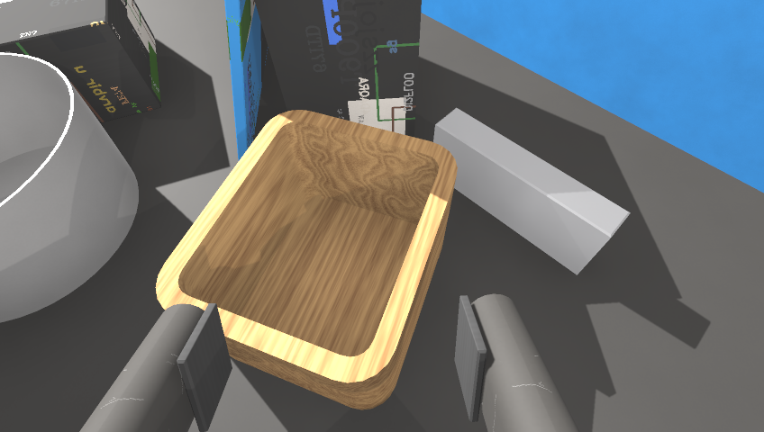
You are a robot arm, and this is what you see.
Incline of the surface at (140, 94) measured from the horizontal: 90 deg
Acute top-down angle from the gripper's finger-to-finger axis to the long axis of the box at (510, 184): 47 deg
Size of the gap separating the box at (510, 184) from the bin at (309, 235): 2.5cm
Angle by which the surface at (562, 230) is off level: 90 deg
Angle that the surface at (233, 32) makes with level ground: 90 deg
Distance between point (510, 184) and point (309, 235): 10.4cm
